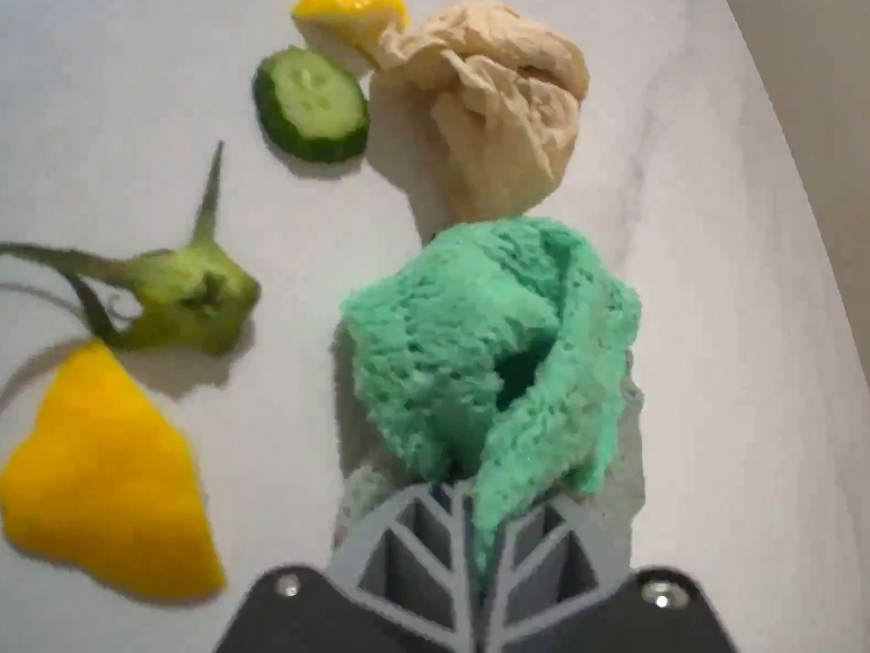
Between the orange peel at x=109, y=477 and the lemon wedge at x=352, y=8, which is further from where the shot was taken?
The lemon wedge.
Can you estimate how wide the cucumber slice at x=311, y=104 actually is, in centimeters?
2.6 centimeters.
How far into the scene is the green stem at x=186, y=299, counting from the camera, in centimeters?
8.1 centimeters.
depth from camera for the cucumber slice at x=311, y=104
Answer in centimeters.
11.3 centimeters.
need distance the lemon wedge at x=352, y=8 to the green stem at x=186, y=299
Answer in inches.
3.5 inches.
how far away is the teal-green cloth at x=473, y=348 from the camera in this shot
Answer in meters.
0.100 meters.
